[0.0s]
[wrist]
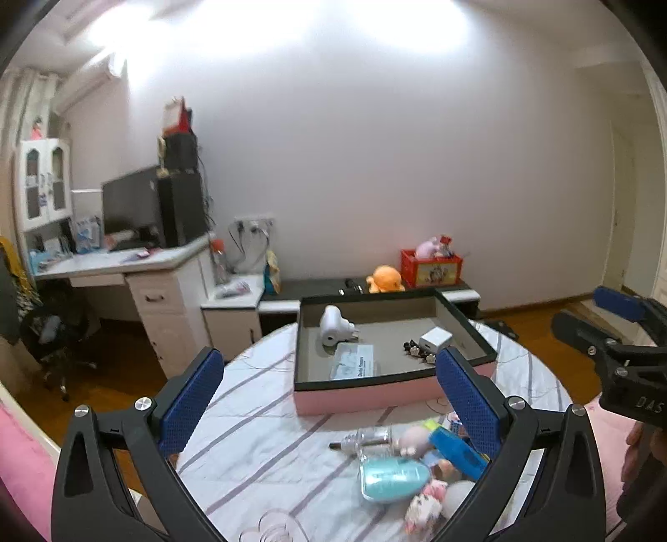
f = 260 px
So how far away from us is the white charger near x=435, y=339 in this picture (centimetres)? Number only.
39
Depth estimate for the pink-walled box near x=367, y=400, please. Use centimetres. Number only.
29
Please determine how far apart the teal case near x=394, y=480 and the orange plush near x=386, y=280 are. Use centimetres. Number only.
110
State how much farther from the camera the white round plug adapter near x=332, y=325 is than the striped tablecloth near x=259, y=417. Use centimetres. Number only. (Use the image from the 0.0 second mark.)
12
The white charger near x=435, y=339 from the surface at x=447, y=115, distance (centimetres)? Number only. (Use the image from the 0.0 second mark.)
146
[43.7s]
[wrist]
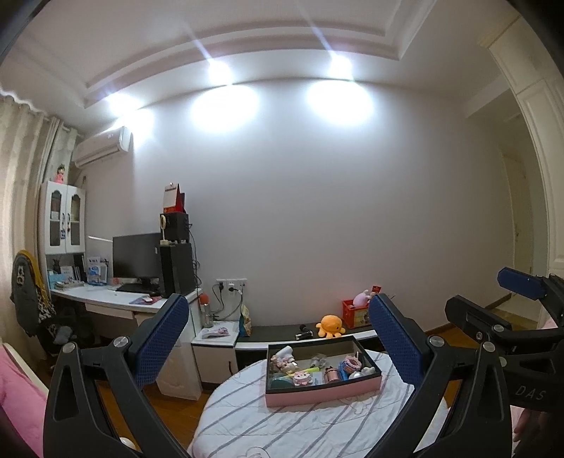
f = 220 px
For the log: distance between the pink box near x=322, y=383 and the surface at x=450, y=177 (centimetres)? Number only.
225
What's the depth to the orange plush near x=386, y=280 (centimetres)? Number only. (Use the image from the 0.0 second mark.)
124
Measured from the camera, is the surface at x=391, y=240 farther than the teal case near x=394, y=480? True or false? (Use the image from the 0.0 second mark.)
True.
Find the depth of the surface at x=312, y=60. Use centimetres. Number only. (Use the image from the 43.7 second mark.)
142
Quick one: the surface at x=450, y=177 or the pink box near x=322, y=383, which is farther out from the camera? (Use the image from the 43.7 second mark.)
surface at x=450, y=177
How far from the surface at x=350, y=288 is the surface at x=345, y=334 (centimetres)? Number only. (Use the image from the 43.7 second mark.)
41
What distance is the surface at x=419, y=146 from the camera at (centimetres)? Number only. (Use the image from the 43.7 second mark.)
164
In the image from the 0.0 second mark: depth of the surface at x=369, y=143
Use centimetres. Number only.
128
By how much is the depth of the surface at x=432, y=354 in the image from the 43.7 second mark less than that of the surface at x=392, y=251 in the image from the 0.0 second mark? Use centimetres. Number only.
144
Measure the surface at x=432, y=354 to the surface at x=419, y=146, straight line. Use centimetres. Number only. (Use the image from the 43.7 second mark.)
224
